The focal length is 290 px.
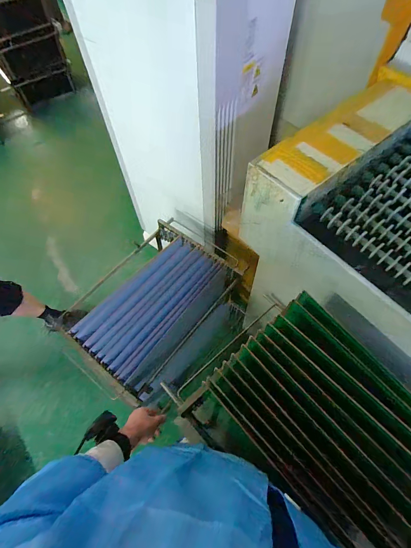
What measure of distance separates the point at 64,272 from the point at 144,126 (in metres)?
1.25

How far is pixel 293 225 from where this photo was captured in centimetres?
62.6

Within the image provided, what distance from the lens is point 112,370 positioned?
894 mm

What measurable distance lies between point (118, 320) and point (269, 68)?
2.966ft

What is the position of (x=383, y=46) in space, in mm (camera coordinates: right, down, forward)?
(487, -622, 789)

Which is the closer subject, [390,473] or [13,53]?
[390,473]

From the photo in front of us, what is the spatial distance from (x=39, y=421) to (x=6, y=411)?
22.7 cm

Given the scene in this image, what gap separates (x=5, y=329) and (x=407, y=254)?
1.61 metres

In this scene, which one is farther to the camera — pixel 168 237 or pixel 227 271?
pixel 168 237

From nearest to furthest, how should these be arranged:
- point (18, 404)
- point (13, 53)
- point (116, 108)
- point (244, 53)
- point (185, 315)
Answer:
point (244, 53) < point (185, 315) < point (116, 108) < point (18, 404) < point (13, 53)

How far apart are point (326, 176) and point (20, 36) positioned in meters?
2.63

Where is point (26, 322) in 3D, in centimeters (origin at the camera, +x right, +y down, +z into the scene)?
(-88.9, 24.2, 143.1)

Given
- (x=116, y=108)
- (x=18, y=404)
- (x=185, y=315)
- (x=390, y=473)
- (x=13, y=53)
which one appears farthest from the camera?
(x=13, y=53)

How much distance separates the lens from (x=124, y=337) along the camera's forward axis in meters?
0.94

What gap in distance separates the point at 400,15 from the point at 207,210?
76.5cm

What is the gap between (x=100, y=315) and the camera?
3.206ft

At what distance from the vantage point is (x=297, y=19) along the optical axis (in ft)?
3.09

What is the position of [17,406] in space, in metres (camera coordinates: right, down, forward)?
(-0.866, 0.610, 1.327)

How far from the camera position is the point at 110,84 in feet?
3.56

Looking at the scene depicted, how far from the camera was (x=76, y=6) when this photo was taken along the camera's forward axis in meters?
0.83

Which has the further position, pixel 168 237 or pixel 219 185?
pixel 168 237

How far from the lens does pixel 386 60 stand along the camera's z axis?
0.80 metres

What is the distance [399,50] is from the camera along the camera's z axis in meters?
0.78
